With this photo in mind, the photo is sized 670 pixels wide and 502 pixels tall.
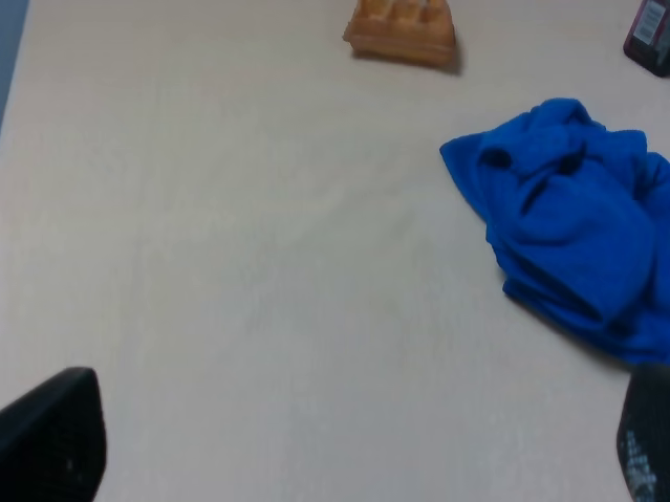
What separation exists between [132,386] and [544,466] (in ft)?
0.770

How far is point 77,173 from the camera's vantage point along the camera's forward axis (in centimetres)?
45.8

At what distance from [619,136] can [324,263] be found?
19.1 cm

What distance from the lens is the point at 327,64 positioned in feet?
1.661

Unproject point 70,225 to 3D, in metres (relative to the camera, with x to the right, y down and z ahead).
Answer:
(-0.179, -0.017, 0.435)

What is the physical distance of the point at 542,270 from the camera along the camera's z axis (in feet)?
1.113

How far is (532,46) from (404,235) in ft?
0.673

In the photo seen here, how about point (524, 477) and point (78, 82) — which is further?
point (78, 82)

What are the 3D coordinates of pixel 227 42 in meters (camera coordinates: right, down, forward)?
(-0.088, -0.170, 0.523)

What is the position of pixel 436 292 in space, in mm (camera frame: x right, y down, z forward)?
(64, 26, 400)

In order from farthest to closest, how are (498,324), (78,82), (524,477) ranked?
(78,82) → (498,324) → (524,477)

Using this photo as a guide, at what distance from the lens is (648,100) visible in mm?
475

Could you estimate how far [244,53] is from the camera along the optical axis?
1.689 ft

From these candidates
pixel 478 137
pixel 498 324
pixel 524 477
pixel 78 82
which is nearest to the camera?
pixel 524 477

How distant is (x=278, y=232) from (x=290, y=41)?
7.22 inches

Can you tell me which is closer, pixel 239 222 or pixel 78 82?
pixel 239 222

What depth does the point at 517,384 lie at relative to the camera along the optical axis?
1.208ft

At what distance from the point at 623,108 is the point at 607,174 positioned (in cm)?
13.5

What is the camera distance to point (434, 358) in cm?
37.8

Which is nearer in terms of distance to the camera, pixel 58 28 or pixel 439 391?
pixel 439 391

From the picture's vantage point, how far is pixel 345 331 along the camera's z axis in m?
0.388

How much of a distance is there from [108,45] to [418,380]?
373 millimetres

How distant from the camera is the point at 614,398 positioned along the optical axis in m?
0.362
